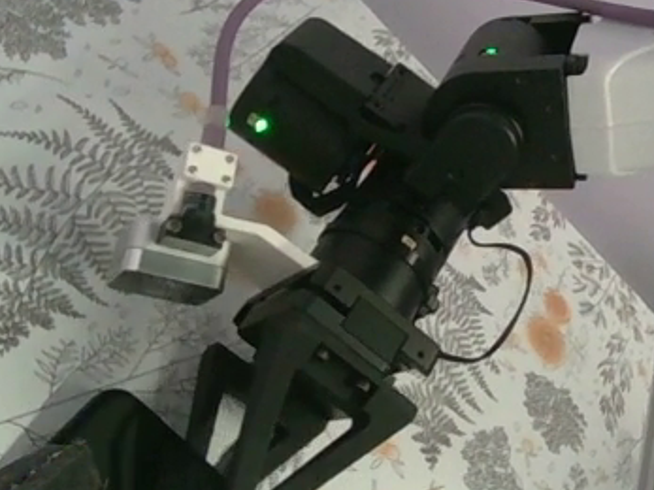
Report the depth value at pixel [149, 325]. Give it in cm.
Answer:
About 41.0 cm.
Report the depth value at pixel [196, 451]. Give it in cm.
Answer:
38.1 cm or so.
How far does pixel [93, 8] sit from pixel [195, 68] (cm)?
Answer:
approx 6.5 cm
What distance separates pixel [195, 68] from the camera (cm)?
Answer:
Looks like 51.4 cm.
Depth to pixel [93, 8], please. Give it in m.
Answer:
About 0.489 m from the camera.
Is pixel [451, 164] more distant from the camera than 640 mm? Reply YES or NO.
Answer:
NO.
